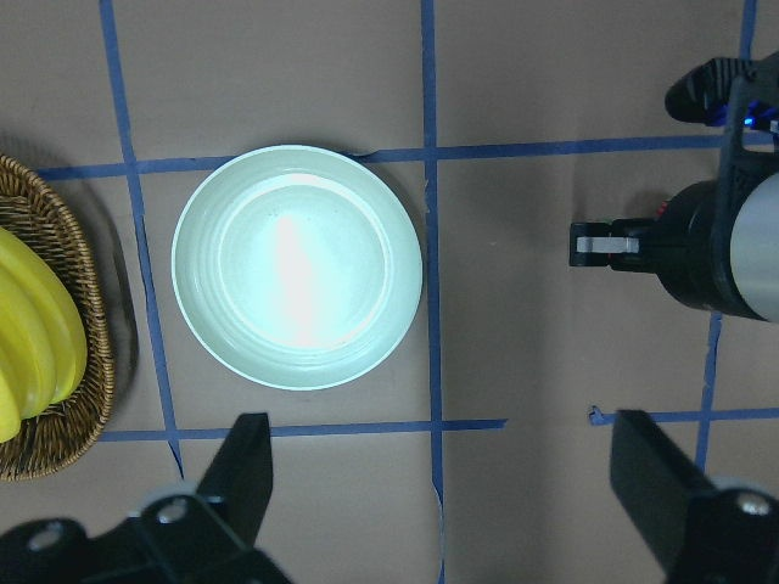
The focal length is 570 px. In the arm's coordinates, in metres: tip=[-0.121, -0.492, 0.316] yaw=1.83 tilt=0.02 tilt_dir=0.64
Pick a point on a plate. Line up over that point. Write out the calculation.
Plate: pixel (296, 258)
Where the gripper would land: (418, 253)
Offset right in the picture: about -0.099 m
Offset up in the picture: about -0.005 m
Picture right, in the arm's axes = (cos(yaw), sin(yaw)) = (cos(1.83), sin(1.83)) = (-0.256, 0.967)
Picture up, in the arm's axes = (-sin(yaw), cos(yaw)) = (-0.967, -0.256)
Move = offset right * picture right + offset up * picture up = -0.099 * (-0.256, 0.967) + (-0.005) * (-0.967, -0.256) = (0.030, -0.094) m
Goal = tip + move = (-0.121, -0.492) + (0.030, -0.094) = (-0.091, -0.586) m
Distance to move = sqrt(0.030^2 + (-0.094)^2) = 0.099 m
Lined up to begin with (within 0.02 m)? 0.099 >= 0.02, so no
